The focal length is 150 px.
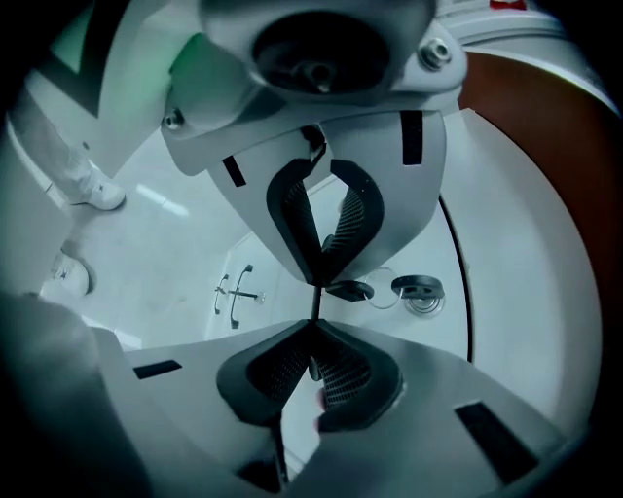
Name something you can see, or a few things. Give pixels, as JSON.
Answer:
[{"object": "ring", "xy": [384, 289]}, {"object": "thin strip", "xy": [316, 303]}]

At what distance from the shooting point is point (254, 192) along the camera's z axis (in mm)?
73

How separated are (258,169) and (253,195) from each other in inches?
0.59

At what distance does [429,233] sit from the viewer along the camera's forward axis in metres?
0.211

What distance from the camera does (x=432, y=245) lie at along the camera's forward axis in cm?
20.2

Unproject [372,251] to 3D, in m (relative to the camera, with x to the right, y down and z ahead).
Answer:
(0.039, 0.002, 0.091)

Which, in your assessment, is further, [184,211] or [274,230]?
[184,211]

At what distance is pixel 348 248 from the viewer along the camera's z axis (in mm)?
94

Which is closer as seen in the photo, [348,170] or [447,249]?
[348,170]

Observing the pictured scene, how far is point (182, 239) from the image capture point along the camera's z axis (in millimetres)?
520

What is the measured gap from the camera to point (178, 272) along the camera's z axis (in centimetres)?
49.0

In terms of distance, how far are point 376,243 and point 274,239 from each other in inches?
2.52

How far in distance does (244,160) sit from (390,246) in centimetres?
9.5

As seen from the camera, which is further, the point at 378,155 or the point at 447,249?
the point at 447,249

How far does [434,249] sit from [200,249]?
0.802 metres

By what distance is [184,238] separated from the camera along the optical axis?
0.528 meters

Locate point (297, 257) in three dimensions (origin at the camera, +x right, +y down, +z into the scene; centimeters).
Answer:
(-1.0, 0.6, 9.9)

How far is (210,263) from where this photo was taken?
61.2 centimetres
